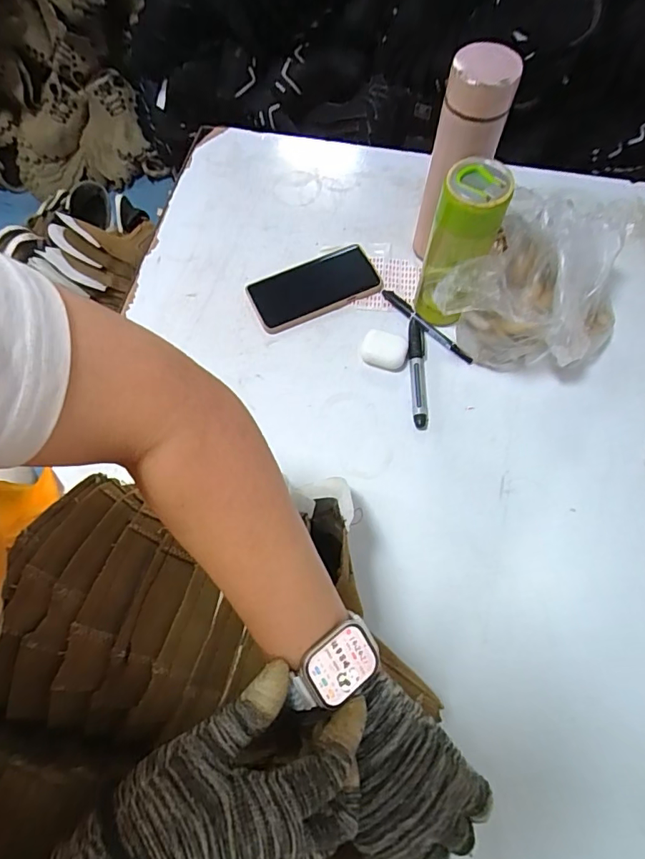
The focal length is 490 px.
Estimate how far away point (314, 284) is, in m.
0.622
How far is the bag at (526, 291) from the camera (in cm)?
55.1
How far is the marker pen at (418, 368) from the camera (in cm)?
56.6
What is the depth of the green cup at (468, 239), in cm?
53.1
